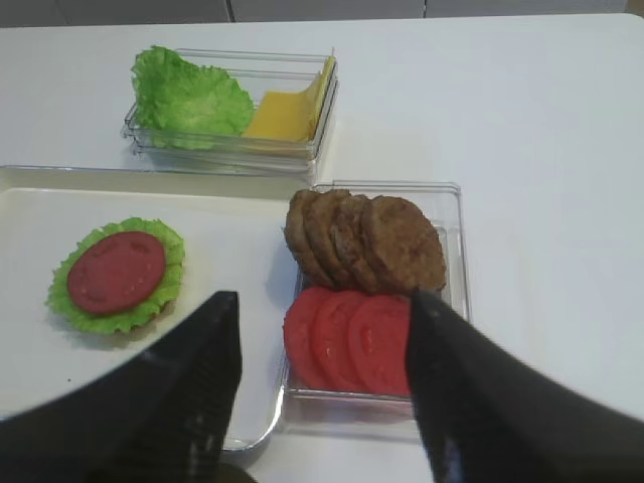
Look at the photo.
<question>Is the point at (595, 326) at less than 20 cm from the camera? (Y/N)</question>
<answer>N.</answer>
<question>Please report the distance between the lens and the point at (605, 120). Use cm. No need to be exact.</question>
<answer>Approx. 54 cm.</answer>
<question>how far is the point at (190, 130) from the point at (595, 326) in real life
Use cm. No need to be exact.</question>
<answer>Approx. 42 cm.</answer>
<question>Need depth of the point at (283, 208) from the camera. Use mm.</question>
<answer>Approx. 495 mm.</answer>
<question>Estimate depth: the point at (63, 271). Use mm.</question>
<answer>Approx. 444 mm.</answer>
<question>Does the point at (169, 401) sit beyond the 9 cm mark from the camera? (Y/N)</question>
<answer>N.</answer>
